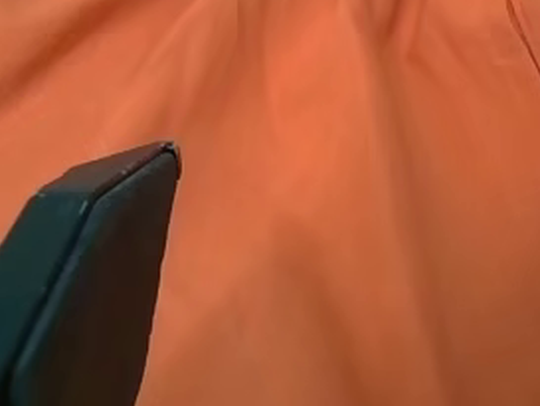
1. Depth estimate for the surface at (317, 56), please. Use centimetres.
The camera is 19.3 centimetres from the surface at (317, 56).
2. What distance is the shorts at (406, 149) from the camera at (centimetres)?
18.0 centimetres.
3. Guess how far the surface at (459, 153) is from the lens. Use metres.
The camera is 0.178 metres from the surface at (459, 153).
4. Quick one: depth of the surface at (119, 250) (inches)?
The surface at (119, 250) sits about 3.3 inches away.
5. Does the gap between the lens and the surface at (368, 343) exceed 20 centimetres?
nope
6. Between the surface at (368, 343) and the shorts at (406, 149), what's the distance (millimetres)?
That's roughly 46 millimetres.
